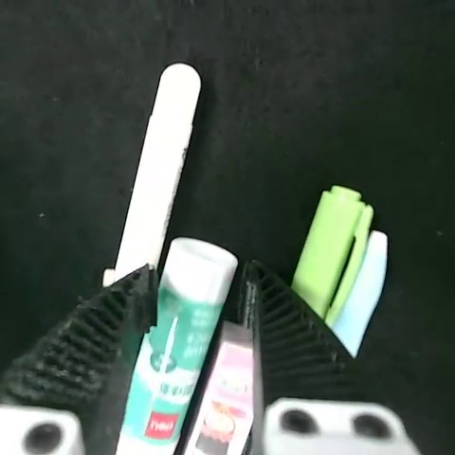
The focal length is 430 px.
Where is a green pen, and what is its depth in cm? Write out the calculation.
Pixel: (341, 220)
Endpoints: (304, 245), (360, 264)
Size in pixels = sqrt((360 - 304)**2 + (264 - 245)**2) = 59 px
Actual size ~ 1.7 cm
Depth = focal length * actual size / size in pixels = 430 * 1.7 / 59 = 12.4 cm
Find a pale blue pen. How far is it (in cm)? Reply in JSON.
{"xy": [350, 326], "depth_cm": 13.1}
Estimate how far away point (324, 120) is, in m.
0.124
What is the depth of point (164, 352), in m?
0.128
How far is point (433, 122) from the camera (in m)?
0.122
